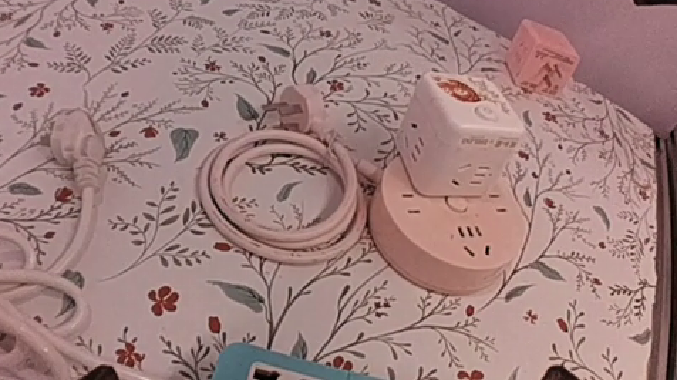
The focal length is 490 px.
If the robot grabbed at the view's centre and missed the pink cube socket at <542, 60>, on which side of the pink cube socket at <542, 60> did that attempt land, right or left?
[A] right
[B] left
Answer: B
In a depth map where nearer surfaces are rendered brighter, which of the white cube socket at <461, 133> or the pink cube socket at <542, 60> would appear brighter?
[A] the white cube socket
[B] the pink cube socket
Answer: A
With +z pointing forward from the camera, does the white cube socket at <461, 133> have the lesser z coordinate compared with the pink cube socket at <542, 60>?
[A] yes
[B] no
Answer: A
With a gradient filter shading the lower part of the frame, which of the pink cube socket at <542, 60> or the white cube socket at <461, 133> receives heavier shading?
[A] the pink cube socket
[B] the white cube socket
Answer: B
